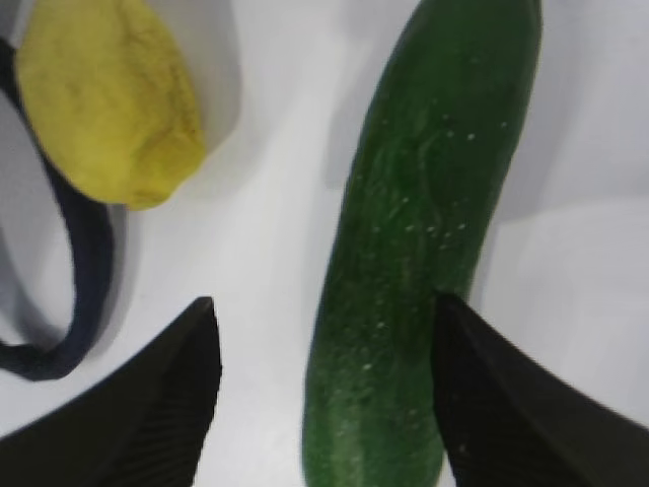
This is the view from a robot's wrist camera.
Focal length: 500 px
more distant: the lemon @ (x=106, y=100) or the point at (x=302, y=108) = The point at (x=302, y=108).
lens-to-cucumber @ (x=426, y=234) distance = 12cm.
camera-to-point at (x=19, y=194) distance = 22cm.
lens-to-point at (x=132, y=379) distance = 8cm.
